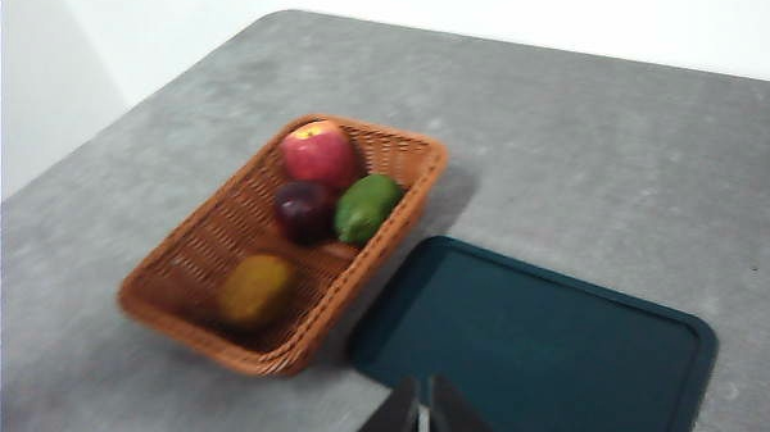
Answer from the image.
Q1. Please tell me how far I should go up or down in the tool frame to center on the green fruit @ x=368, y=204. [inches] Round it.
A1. The TCP, moving up or down in the gripper's own frame to center on the green fruit @ x=368, y=204, needs to go 3 in down.

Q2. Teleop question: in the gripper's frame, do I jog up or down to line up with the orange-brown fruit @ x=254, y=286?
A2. Move the gripper down.

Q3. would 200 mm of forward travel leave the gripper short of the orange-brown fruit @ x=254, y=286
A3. yes

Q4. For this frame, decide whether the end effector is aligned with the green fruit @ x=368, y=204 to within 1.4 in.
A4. no

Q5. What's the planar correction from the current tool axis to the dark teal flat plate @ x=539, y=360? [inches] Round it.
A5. You'd move 4 in to the right and 7 in down.

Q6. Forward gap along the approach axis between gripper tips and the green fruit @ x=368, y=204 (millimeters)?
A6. Close to 403 mm.

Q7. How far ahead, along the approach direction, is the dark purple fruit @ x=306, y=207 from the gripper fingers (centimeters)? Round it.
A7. 41 cm more.

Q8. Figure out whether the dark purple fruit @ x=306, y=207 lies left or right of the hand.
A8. The answer is left.

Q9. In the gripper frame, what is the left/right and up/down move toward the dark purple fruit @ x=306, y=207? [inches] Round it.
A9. The in-plane displacement from the gripper axis to the dark purple fruit @ x=306, y=207 amounts to 4 in to the left and 3 in down.

